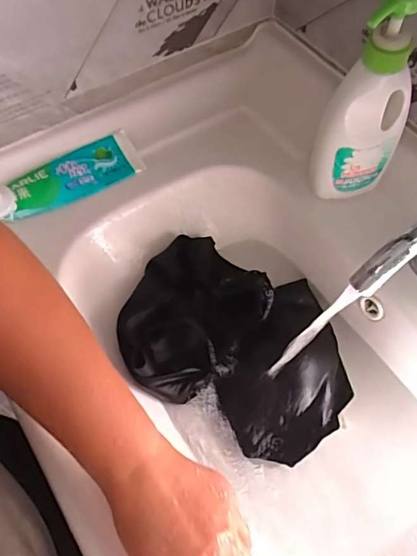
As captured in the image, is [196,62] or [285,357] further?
[196,62]

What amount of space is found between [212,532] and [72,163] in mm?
396

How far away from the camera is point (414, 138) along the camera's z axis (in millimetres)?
496

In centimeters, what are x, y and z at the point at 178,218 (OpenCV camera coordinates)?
(-3.5, -6.9, 55.4)

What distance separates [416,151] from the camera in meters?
0.501

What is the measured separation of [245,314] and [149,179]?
0.189m

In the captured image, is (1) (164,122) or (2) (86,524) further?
(1) (164,122)

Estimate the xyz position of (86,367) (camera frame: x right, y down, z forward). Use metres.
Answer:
(-0.081, 0.059, 0.311)

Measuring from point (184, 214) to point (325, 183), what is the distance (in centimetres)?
16.1

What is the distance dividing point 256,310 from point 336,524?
21.5 centimetres

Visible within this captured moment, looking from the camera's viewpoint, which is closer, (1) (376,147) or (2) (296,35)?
(1) (376,147)

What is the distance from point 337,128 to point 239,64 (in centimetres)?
21.6

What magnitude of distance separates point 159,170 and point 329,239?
21.5cm

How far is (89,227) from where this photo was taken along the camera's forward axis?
0.508 metres

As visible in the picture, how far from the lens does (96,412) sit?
31.2cm

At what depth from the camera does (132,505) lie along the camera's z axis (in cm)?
31.1

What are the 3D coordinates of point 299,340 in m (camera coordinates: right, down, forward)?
(0.082, 0.057, 0.433)

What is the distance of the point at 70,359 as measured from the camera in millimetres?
307

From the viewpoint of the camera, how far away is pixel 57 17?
456 mm

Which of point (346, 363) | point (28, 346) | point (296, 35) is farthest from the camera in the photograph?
point (296, 35)

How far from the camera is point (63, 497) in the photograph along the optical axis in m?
0.353

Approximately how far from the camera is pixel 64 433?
31.5 centimetres

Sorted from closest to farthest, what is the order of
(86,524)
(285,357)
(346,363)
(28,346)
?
(28,346), (86,524), (285,357), (346,363)
